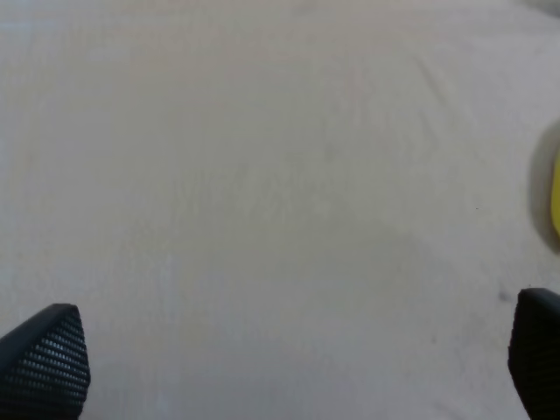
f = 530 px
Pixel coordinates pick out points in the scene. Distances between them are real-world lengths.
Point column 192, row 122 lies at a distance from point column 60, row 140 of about 11.4cm.
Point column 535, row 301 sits 11.0cm from the camera.
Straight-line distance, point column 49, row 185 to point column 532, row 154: 41.0cm.
